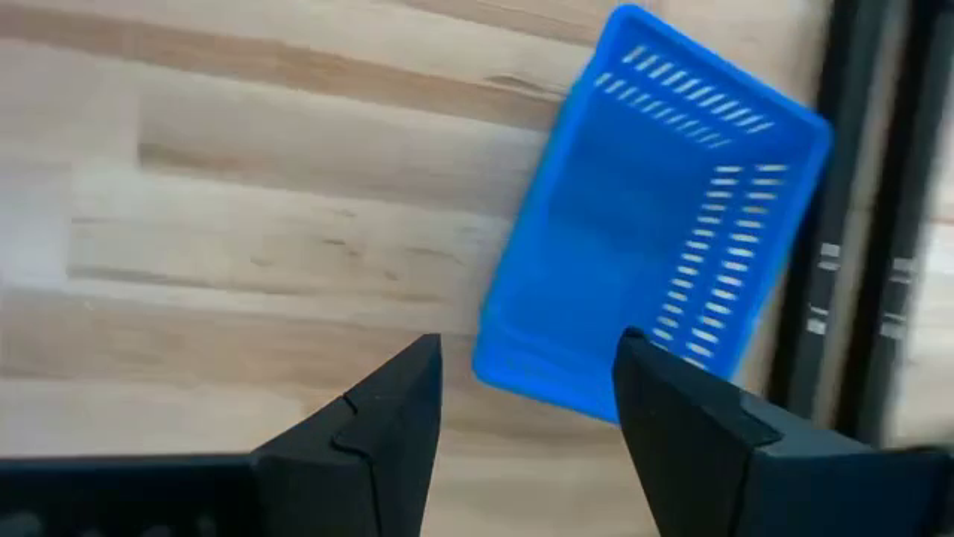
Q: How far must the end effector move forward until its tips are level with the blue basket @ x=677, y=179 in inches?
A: 6.7
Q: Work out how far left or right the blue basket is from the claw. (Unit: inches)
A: right by 3.6
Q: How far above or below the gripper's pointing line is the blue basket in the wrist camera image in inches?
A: up by 0.4
